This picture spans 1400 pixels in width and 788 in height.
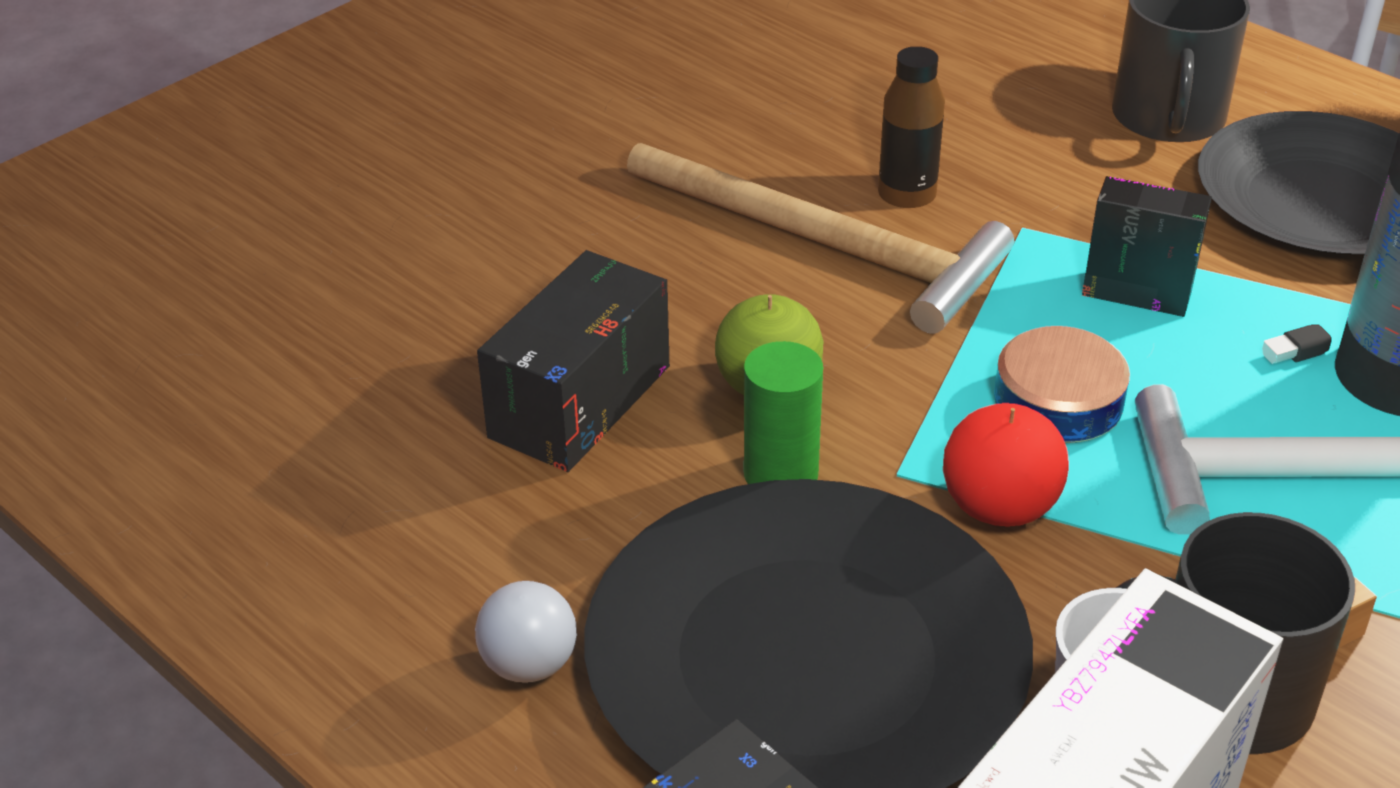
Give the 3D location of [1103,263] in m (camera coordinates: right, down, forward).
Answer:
(0.281, -0.091, 1.279)

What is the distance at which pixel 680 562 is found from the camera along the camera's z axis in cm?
109.9

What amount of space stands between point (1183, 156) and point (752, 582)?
1.876ft

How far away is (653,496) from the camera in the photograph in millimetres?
1158

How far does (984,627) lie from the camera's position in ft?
3.46

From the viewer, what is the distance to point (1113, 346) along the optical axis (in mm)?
1208

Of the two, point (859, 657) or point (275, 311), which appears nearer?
point (859, 657)

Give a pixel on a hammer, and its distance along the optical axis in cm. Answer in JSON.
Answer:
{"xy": [1241, 458], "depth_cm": 114.5}

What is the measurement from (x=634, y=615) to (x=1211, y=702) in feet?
1.47

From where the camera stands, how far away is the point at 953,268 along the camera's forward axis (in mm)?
1286

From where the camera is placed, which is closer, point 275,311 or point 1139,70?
point 275,311

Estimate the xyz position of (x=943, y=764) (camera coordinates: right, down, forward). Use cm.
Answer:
(13.0, 19.7, 97.8)

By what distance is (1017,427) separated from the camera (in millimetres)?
1096

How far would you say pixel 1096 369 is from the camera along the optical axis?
1.19m

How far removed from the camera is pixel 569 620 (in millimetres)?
1026

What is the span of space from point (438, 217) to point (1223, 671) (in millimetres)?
834

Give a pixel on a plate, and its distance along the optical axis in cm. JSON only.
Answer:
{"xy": [1301, 176], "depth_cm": 140.9}

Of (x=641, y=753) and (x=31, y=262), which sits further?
(x=31, y=262)

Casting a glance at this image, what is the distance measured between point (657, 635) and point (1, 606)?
124.3 centimetres
